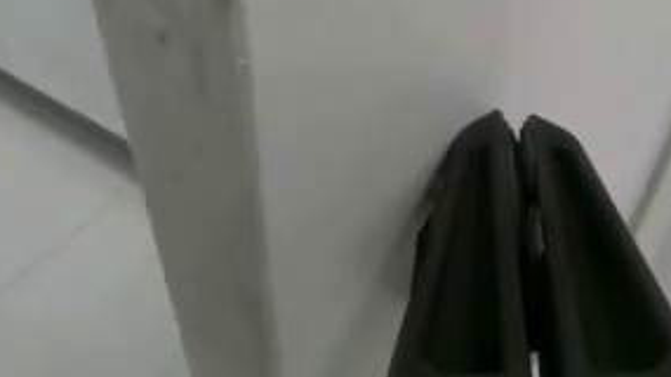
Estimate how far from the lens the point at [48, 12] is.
Around 93.2 cm
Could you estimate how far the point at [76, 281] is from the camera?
Around 94.3 cm
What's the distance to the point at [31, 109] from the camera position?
Around 112.8 cm
